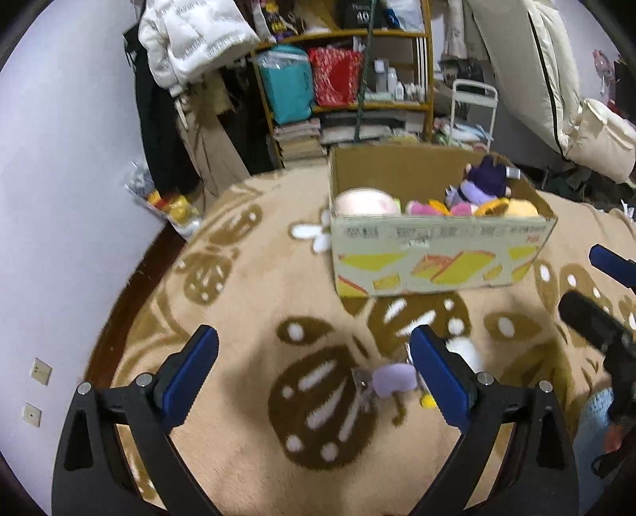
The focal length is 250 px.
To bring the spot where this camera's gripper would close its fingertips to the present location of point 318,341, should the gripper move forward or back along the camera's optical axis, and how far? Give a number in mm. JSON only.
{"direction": "forward", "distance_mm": 104}

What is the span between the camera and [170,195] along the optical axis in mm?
873

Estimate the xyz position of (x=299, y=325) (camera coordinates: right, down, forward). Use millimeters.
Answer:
(-16, 70, 248)

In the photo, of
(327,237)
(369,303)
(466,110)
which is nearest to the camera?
(369,303)

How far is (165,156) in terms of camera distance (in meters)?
0.76

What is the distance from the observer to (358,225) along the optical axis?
181 mm

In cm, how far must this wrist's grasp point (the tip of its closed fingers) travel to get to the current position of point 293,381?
11.8

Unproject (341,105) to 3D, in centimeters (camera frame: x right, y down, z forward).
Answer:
(10.7, -61.0, 83.4)

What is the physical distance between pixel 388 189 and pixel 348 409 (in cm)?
26.6

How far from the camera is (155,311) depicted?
0.30 metres

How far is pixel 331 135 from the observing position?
95.5cm

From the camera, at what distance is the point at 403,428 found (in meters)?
0.17

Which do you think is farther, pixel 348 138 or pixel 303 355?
pixel 348 138

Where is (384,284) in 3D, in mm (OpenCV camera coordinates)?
(70, 26, 238)

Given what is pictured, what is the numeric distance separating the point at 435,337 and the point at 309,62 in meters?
0.99

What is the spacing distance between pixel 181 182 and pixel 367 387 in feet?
3.24

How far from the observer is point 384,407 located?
0.621 ft

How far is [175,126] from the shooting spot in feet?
2.36

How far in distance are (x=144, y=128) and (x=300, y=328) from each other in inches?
37.67

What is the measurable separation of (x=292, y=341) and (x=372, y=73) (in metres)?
1.05

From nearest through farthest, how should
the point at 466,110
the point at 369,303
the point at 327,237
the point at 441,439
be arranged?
1. the point at 441,439
2. the point at 369,303
3. the point at 327,237
4. the point at 466,110

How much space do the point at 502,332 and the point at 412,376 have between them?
132 mm

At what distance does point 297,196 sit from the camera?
413 mm

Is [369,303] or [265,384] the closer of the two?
[265,384]

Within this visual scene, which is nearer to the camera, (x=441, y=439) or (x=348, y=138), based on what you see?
(x=441, y=439)

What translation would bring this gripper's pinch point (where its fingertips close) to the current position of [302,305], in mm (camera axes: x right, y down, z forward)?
(-13, 16, 131)

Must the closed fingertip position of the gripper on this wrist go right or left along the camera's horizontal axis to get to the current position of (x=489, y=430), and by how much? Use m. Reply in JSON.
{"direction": "right", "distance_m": 0.049}
